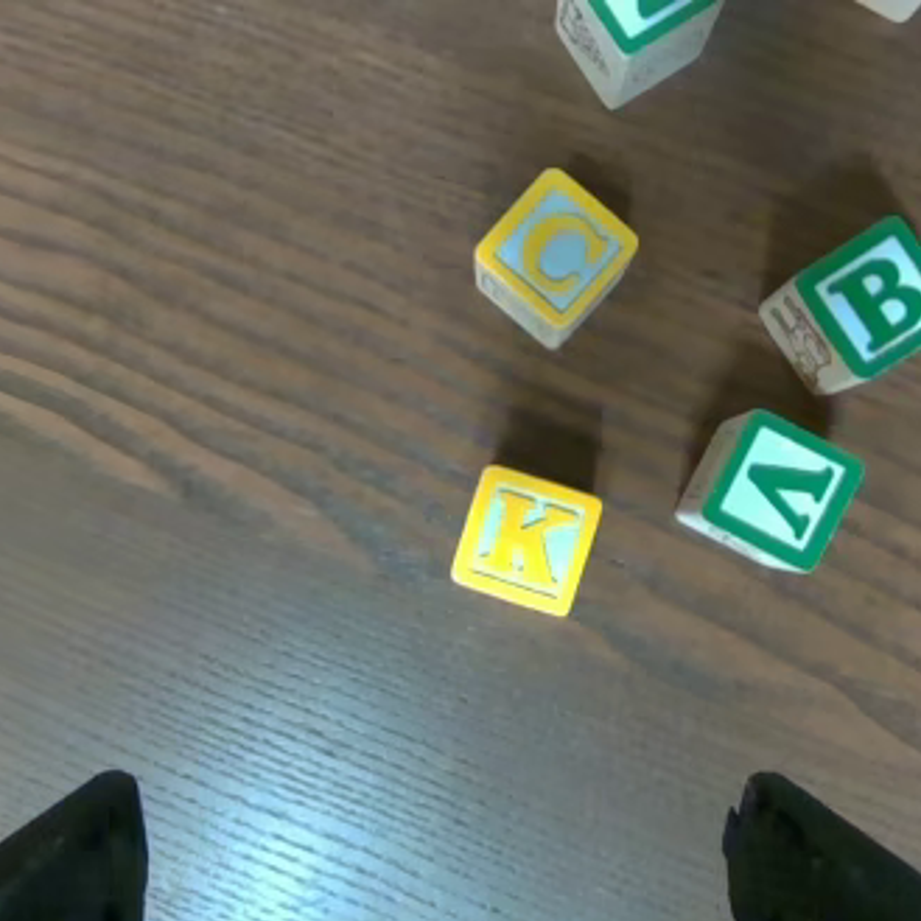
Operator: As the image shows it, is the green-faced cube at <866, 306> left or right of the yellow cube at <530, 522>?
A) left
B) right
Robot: B)
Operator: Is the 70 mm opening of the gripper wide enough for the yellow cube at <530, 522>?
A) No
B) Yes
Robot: B)
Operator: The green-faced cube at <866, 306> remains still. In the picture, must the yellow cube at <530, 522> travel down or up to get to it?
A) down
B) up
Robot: B)
